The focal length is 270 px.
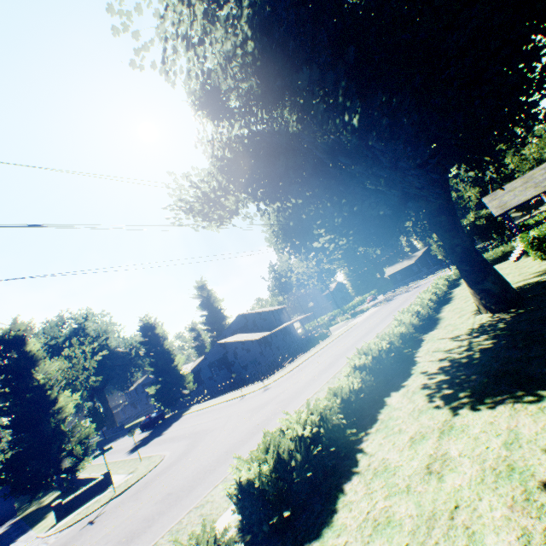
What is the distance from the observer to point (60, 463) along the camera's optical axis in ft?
73.3

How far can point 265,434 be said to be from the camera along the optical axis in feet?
26.1

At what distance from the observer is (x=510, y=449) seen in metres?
5.23

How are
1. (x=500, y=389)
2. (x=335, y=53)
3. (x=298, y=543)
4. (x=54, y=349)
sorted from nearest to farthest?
(x=298, y=543)
(x=500, y=389)
(x=335, y=53)
(x=54, y=349)

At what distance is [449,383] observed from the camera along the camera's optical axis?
8.91 meters

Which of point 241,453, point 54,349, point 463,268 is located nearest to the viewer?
point 241,453

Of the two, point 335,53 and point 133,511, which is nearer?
point 335,53

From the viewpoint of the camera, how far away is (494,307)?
13.6 metres

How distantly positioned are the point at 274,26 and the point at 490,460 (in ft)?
40.1

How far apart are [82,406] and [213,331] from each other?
123 feet

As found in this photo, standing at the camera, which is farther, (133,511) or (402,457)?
(133,511)

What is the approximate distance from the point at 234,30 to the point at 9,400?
101 feet

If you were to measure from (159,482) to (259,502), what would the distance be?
33.8 ft

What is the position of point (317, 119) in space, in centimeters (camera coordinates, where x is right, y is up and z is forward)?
(136, 466, 827)

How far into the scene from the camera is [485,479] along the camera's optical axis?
4871 millimetres

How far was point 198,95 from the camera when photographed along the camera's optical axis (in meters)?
11.7

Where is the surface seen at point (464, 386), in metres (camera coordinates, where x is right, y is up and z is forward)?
(5.82, -3.44, 8.30)

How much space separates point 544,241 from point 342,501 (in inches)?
933

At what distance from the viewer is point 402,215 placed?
11.7 metres

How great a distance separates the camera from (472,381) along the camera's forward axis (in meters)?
8.32

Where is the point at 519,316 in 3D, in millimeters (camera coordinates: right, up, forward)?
(10551, -1847, 11703)

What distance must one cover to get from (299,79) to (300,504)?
34.7 ft
